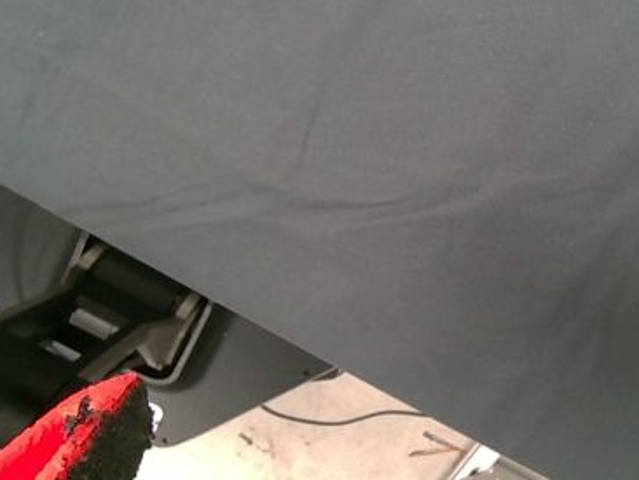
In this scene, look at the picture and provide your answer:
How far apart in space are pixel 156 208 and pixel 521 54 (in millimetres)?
186

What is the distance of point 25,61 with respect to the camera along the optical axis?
322 mm

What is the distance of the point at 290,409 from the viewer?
4.567 ft

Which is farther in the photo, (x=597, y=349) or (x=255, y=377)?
(x=255, y=377)

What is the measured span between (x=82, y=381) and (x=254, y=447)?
0.839 metres

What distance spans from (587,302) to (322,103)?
15.7cm

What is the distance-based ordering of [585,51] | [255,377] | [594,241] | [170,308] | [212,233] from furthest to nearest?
[255,377] > [170,308] > [212,233] > [594,241] > [585,51]

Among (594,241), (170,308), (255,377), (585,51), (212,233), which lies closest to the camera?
(585,51)

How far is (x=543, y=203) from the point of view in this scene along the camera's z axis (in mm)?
297

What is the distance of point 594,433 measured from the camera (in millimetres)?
334

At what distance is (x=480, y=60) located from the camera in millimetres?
280

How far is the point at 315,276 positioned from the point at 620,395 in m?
0.166

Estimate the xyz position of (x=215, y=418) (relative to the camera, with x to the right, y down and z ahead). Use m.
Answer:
(-0.160, 0.281, 1.102)

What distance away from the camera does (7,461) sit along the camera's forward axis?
8.2cm

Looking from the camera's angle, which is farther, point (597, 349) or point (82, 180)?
point (82, 180)

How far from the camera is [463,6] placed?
0.273m

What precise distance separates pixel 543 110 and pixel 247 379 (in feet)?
2.799

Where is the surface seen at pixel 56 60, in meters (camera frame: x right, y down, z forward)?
(-0.117, -0.081, 0.319)

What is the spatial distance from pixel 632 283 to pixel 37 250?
2.983 ft

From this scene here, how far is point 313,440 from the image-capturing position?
1404 mm

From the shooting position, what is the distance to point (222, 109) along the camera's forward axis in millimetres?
312

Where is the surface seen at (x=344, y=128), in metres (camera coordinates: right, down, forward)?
(0.012, -0.051, 0.304)
